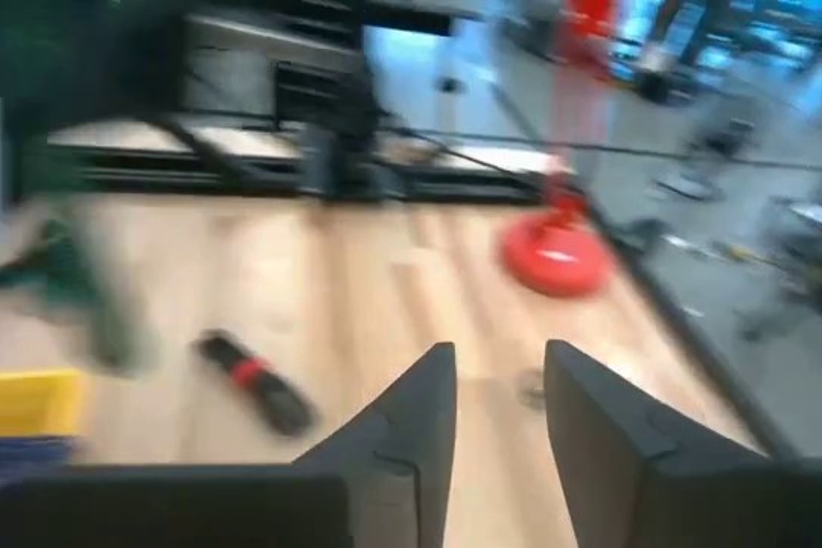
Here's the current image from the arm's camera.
<question>Turning the picture 90 degrees anticlockwise into portrait, which half would hold the yellow basket near x=26, y=402, the bottom or top?</question>
<answer>bottom</answer>
<question>Would it be wrong to say the yellow basket near x=26, y=402 is in the right half of the picture?</question>
<answer>yes</answer>
